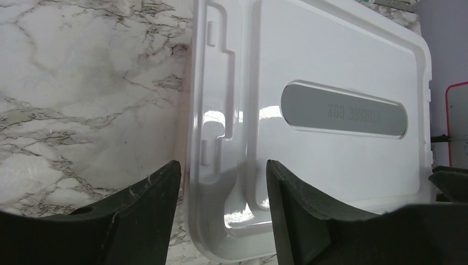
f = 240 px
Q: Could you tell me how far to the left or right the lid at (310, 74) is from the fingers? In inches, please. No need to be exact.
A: right: 3 in
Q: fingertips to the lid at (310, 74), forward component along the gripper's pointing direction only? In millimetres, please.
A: 78 mm
